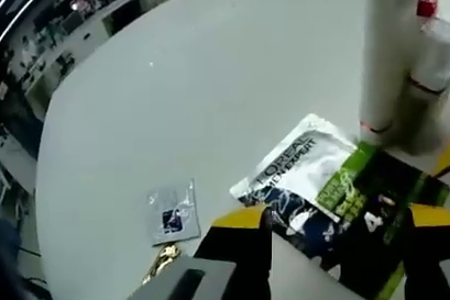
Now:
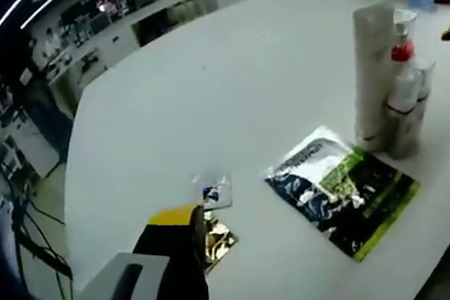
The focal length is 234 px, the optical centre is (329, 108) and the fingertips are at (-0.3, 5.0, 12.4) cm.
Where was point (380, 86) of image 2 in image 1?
[399, 51]
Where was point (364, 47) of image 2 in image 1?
out of view
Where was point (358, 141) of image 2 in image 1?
[362, 132]
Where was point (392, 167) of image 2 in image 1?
[413, 167]
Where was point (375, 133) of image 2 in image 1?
[390, 121]
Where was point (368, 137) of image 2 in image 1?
[379, 128]
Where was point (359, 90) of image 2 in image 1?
[369, 57]
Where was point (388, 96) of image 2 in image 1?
[412, 66]
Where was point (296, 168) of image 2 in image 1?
[280, 178]
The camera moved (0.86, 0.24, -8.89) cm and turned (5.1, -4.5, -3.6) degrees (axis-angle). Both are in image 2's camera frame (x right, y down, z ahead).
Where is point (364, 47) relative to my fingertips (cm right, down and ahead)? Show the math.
Same point in image 1: out of view, so can't triangulate
Depth by eye ≈ 19.5 cm
Right of the camera = (x - centre x) × depth / focal length = (364 - 329) × 19.5 / 234 = 2.9 cm
Down from the camera = (y - centre y) × depth / focal length = (47 - 108) × 19.5 / 234 = -5.1 cm
Offset = (right, down, depth) - fingertips = (2.9, -5.1, 19.5) - (-0.3, 5.0, 12.4) = (3.2, -10.1, 7.1) cm
Between the fingers? no
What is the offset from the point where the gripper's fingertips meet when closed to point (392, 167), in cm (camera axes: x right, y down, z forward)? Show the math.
Same point in image 1: (413, 167)
Lens distortion: small
Corrected for the turn = (413, 167) rotated by (-5.1, 4.5, 3.6) degrees = (432, 198)
Shift in x = 432 - 392 = 40 px
Pixels from centre = 432 - 329 = 103 px
Depth = (focal length × move right - pixels from centre × move ahead) / shift = (234 × 0.86 - 103 × (-8.89)) / 40 = (201.24 - (-915.67)) / 40 = 1116.91 / 40 = 27.9 cm
Right of the camera ≈ 7.9 cm
Down from the camera ≈ 7.4 cm
Offset = (right, down, depth) - fingertips = (7.9, 7.4, 27.9) - (-0.3, 5.0, 12.4) = (8.2, 2.4, 15.5) cm
Between the fingers? no
